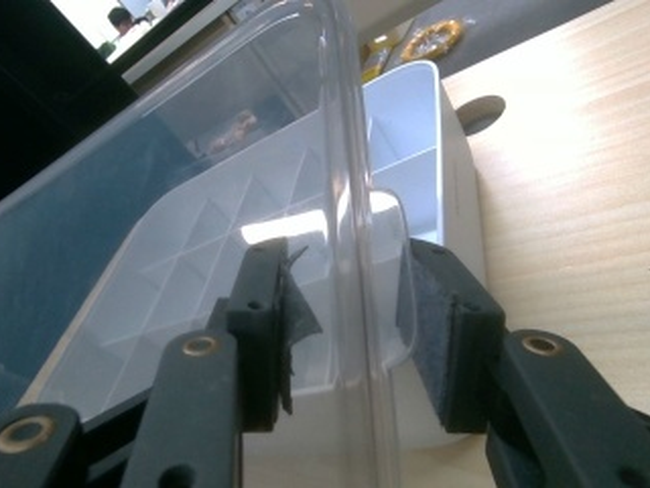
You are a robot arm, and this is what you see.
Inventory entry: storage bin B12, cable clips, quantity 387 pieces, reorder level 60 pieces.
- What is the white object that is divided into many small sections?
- A compartment box
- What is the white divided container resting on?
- The white divided container is on a light wooden table.
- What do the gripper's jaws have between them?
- The tab of a clear plastic lid
- From the camera, how far is pixel <273, 263>? Roughly is fine.
- About 9cm.
- please estimate depth for the box at <413, 123>
Roughly is fine.
- About 33cm.
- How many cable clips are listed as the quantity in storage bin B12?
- 387 pieces
